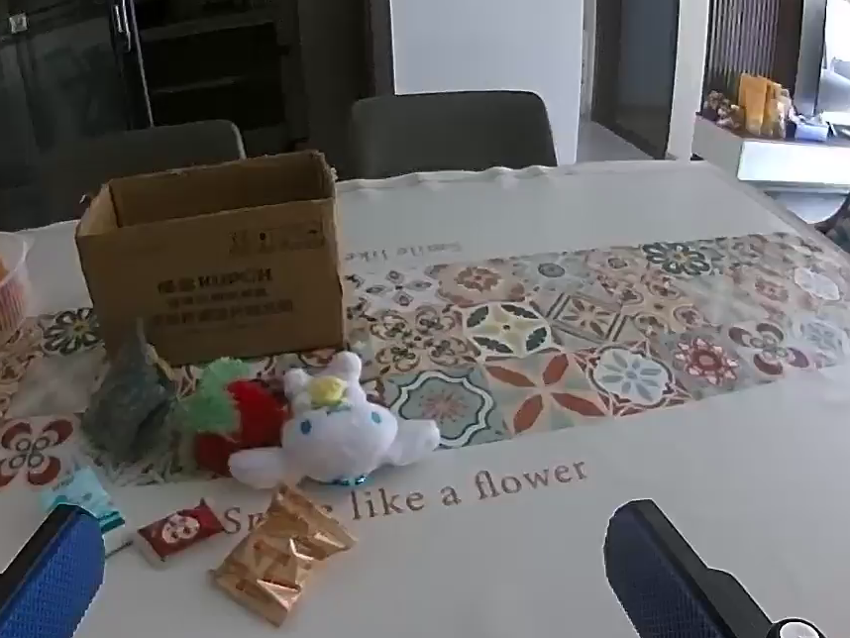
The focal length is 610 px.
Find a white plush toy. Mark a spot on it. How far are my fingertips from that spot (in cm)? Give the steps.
Where the fingertips would meet: at (356, 499), depth: about 12.9 cm
White plush toy: at (340, 434), depth: about 42.4 cm
Ahead = object depth - fingertip depth = 42.4 - 12.9 = 29.5 cm
Right of the fingertips: about -0.9 cm
Down from the fingertips: about 3.6 cm
Straight-line distance = sqrt(ahead^2 + right^2 + down^2) = sqrt(29.5^2 + (-0.9)^2 + 3.6^2) = 29.7 cm
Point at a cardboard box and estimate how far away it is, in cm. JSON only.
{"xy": [224, 255], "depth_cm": 51.9}
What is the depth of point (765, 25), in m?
2.298
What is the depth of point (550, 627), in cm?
33.6
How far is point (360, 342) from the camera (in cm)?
59.7
